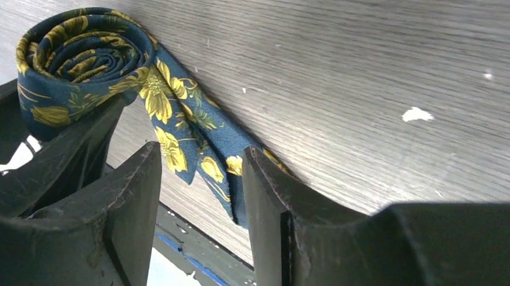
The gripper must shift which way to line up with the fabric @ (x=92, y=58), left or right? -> Left.
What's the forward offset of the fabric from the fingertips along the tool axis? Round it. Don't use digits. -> Three inches.
